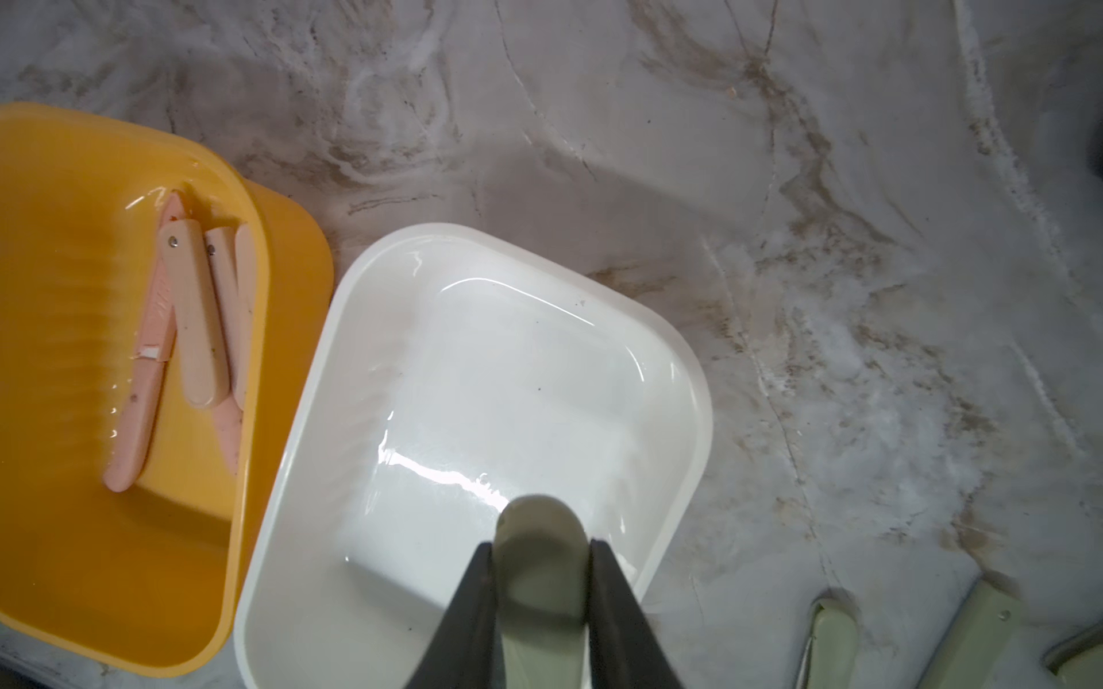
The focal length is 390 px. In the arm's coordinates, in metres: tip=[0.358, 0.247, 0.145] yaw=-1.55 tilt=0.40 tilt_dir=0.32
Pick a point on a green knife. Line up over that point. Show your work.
Green knife: pixel (541, 521)
Going straight down, the gripper lands at: (546, 564)
Gap right in the image ≈ -0.001 m
Gap up in the image ≈ 0.015 m
Image right, in the arm's axes = (cos(yaw), sin(yaw)) = (cos(-1.55), sin(-1.55)) = (0.021, -1.000)
Image up, in the arm's axes = (-sin(yaw), cos(yaw)) = (1.000, 0.021)
Move = gap right × image right + gap up × image up = -0.001 × (0.021, -1.000) + 0.015 × (1.000, 0.021) = (0.015, 0.001) m
Goal = tip + move = (0.358, 0.247) + (0.015, 0.001) = (0.373, 0.248) m
Length of the move = √(0.015² + 0.001²) = 0.015 m
Lined up before the move (within 0.02 m)? 0.015 < 0.02, so yes
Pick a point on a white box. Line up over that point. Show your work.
White box: pixel (699, 417)
Going straight down, the gripper lands at: (546, 564)
Gap right in the image ≈ 0.051 m
Gap up in the image ≈ 0.020 m
Image right, in the arm's axes = (cos(yaw), sin(yaw)) = (cos(-1.55), sin(-1.55)) = (0.021, -1.000)
Image up, in the arm's axes = (-sin(yaw), cos(yaw)) = (1.000, 0.021)
Move = gap right × image right + gap up × image up = 0.051 × (0.021, -1.000) + 0.020 × (1.000, 0.021) = (0.021, -0.051) m
Goal = tip + move = (0.358, 0.247) + (0.021, -0.051) = (0.379, 0.196) m
Length of the move = √(0.021² + (-0.051)²) = 0.055 m
Lined up before the move (within 0.02 m)? 0.055 ≥ 0.02, so no
